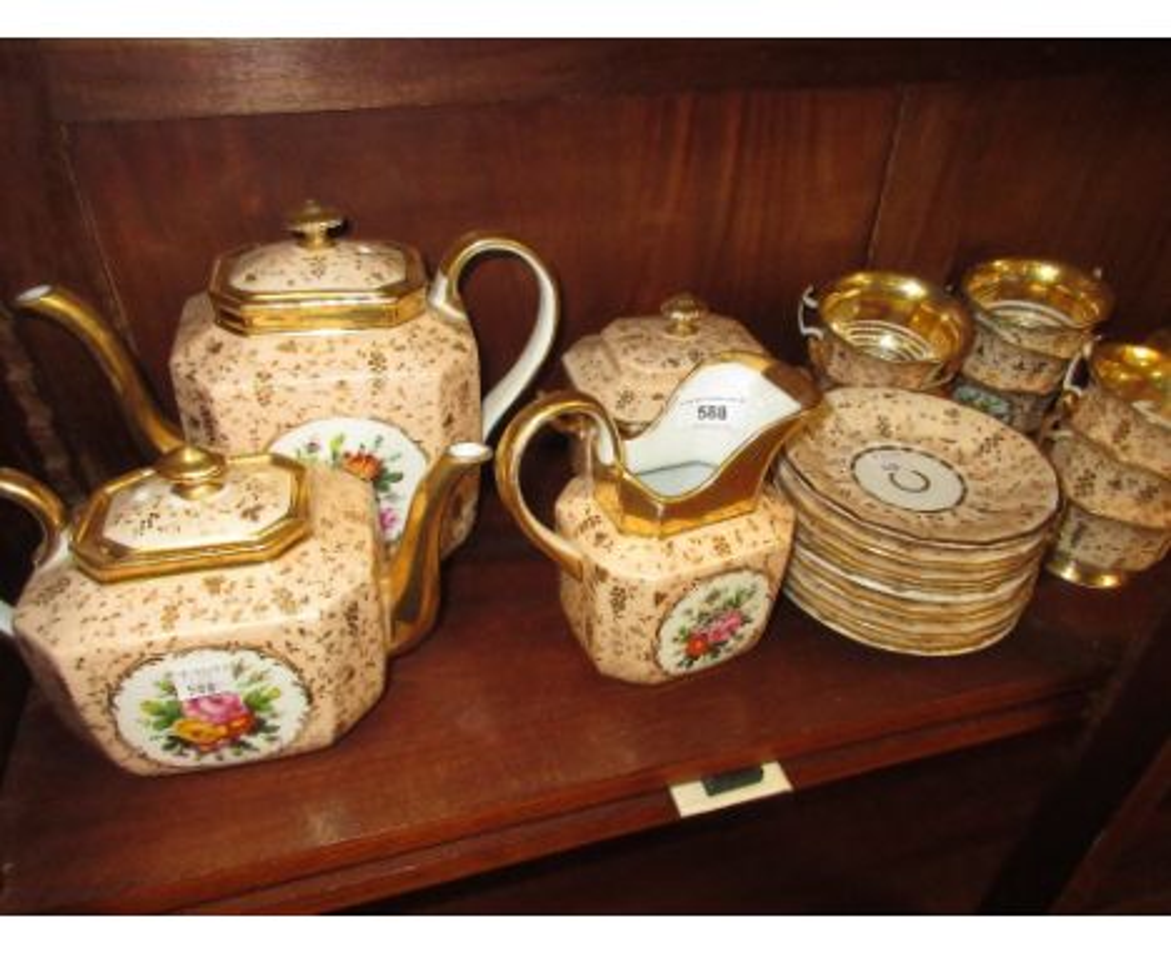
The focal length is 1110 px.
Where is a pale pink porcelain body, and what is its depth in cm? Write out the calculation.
Pixel: (221, 644)
Opposite edges: (46, 689), (381, 609)
Span in pixels = √((381 − 46)² + (689 − 609)²) = 344 px
Real span ≈ 14.2 cm
Distance from the camera = focal length × real span / span in pixels = 1110 × 14.2 / 344 = 45.8 cm
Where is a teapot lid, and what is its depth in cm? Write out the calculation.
Pixel: (193, 516)
Opposite edges: (73, 539), (306, 494)
Span in pixels = √((306 − 73)² + (539 − 494)²) = 237 px
Real span ≈ 9.7 cm
Distance from the camera = focal length × real span / span in pixels = 1110 × 9.7 / 237 = 45.4 cm
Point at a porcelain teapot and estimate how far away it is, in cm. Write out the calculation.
Pixel: (326, 359)
Opposite edges: (16, 309), (536, 369)
Span in pixels = √((536 − 16)² + (369 − 309)²) = 523 px
Real span ≈ 24.3 cm
Distance from the camera = focal length × real span / span in pixels = 1110 × 24.3 / 523 = 51.6 cm
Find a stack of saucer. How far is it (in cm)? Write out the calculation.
Pixel: (917, 521)
Opposite edges: (796, 439), (1027, 601)
Span in pixels = √((1027 − 796)² + (601 − 439)²) = 282 px
Real span ≈ 14.3 cm
Distance from the camera = focal length × real span / span in pixels = 1110 × 14.3 / 282 = 56.3 cm
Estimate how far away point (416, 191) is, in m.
0.581
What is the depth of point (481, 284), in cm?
63.4
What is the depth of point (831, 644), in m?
0.576
